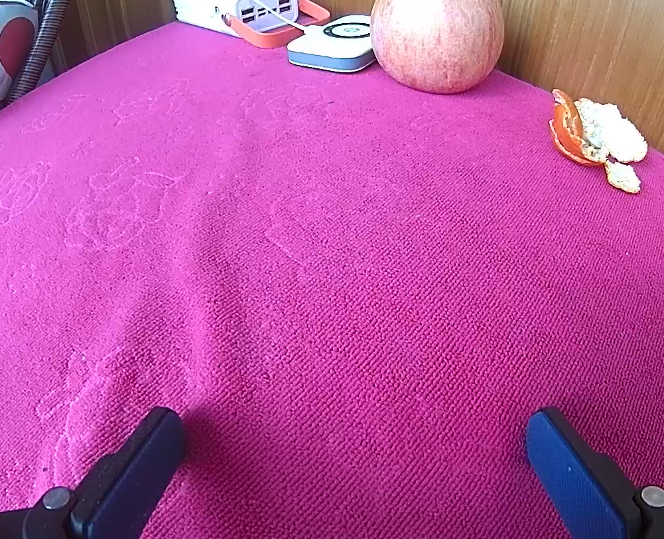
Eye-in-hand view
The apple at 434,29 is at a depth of 7.5 inches.
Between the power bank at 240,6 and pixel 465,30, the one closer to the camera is pixel 465,30.
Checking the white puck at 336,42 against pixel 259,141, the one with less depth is pixel 259,141.
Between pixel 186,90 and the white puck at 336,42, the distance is 4.2 inches.
